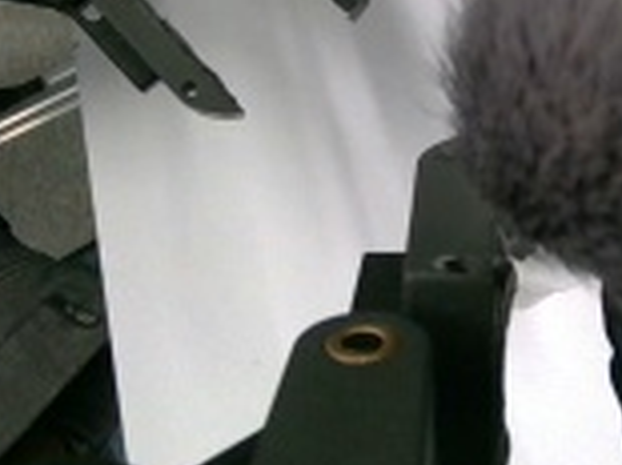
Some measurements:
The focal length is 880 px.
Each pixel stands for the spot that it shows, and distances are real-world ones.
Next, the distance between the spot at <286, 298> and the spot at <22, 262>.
about 18.8 cm
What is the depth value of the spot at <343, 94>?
about 29.5 cm
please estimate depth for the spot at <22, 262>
about 41.7 cm
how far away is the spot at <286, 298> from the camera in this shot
about 27.1 cm
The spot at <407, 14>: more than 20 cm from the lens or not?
yes
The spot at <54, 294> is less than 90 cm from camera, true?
yes
